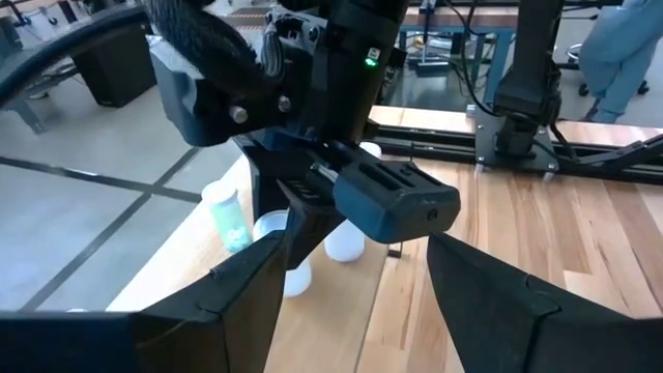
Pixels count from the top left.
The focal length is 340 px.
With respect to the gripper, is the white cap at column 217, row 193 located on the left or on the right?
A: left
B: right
A
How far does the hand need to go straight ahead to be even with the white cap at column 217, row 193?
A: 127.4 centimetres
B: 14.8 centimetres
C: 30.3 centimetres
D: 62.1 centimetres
B
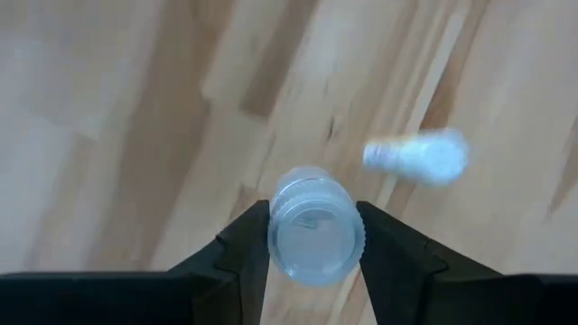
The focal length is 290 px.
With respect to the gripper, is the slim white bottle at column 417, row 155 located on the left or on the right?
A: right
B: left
A
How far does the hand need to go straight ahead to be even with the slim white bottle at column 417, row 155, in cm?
1.2 centimetres
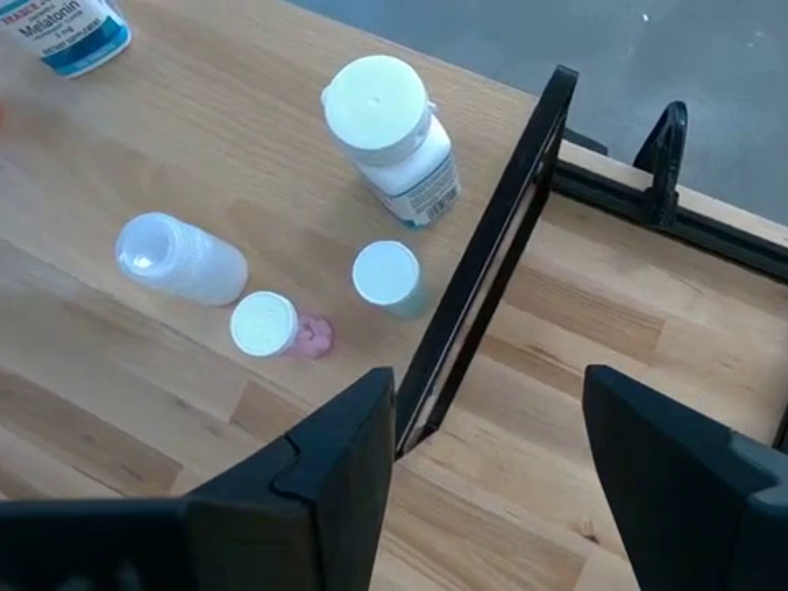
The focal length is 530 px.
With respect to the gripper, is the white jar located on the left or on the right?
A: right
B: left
B
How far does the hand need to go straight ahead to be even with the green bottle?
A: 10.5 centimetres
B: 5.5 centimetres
A
